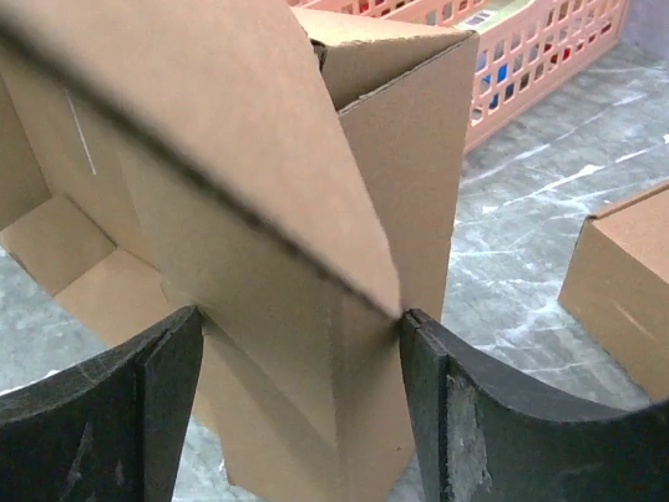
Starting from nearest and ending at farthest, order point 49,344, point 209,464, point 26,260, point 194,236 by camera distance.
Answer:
point 194,236 → point 209,464 → point 49,344 → point 26,260

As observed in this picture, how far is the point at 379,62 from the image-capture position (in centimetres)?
10.3

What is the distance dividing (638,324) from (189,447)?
222 millimetres

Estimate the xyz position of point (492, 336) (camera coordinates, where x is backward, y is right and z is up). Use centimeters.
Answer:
(-26.7, 8.5, -4.7)

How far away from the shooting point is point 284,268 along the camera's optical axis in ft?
0.362

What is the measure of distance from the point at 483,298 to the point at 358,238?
0.202m

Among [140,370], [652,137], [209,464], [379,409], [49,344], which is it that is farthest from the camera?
[652,137]

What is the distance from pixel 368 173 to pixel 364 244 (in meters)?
0.017

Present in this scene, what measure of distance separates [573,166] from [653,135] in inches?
2.81

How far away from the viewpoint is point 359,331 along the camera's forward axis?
0.125m

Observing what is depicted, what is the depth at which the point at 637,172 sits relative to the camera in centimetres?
34.6

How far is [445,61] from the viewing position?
11.8cm

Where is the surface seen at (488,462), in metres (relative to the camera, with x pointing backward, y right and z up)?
(-0.073, 0.023, -0.032)

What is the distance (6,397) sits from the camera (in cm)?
7.9

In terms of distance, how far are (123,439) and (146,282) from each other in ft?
0.838

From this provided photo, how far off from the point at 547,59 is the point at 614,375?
0.275 m

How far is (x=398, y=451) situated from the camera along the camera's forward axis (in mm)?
199

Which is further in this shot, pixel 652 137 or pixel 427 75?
pixel 652 137

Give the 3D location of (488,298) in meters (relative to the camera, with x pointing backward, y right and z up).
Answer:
(-0.286, 0.089, -0.027)

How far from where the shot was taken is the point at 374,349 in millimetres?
138

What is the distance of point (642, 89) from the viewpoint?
418 mm

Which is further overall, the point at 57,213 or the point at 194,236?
the point at 57,213

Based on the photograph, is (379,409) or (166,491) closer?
(166,491)
